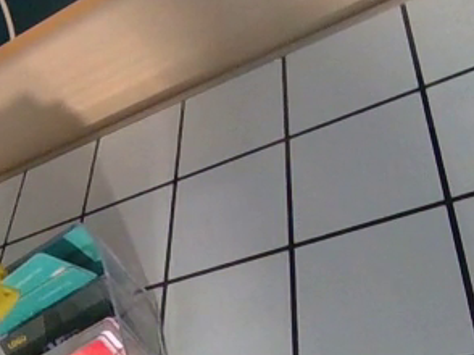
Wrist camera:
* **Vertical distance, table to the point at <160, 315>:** 0.0 inches
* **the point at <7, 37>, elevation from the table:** 4.6 inches
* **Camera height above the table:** 12.4 inches
